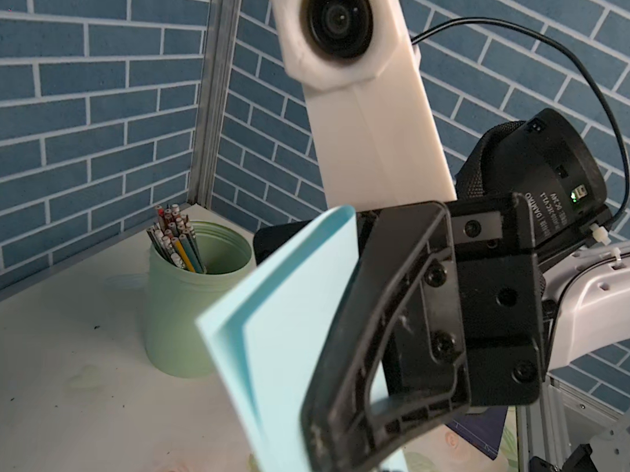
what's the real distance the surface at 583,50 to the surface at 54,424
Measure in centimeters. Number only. 76.1
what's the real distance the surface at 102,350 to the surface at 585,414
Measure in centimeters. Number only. 78.4
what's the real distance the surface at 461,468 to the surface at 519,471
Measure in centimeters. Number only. 10.2
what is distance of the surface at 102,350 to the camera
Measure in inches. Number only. 20.5
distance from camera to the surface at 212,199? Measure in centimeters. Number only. 86.9
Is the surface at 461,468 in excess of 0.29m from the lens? Yes
